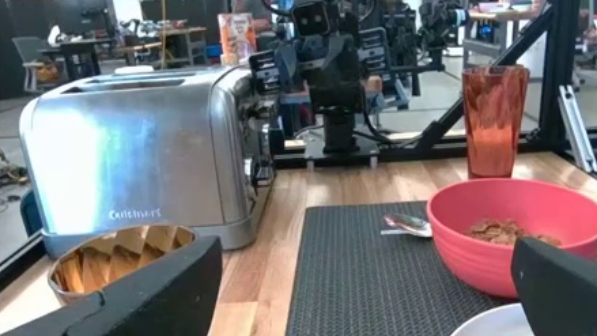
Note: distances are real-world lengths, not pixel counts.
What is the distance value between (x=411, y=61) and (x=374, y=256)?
68.90 inches

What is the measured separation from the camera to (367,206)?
23.40 inches

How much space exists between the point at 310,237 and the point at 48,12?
538.0 centimetres

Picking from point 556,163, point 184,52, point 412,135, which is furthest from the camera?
point 184,52

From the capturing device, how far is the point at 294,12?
0.577m

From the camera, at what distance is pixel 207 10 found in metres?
4.820

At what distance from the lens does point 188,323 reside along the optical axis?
0.088 metres

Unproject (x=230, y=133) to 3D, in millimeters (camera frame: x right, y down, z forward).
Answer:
(-72, -36, 486)

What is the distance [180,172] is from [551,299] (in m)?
0.442

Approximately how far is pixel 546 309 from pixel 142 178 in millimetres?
464

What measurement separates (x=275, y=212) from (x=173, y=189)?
0.508 ft

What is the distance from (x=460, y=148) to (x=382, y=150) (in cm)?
13.3

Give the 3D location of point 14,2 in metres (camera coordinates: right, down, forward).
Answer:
(-2.918, -1.707, 4.799)

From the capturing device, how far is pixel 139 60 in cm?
500.7

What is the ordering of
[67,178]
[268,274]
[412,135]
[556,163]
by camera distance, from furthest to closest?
[412,135]
[556,163]
[67,178]
[268,274]

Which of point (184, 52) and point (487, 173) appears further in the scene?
point (184, 52)

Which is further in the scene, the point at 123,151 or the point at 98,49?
the point at 98,49

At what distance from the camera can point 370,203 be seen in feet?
1.963

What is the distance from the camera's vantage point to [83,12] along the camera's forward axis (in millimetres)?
4776

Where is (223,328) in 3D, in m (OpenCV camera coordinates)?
(-0.064, 0.139, 0.383)

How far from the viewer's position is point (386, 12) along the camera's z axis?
2.573 meters

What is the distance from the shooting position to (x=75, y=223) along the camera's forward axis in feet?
1.691

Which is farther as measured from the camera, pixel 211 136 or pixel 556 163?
pixel 556 163
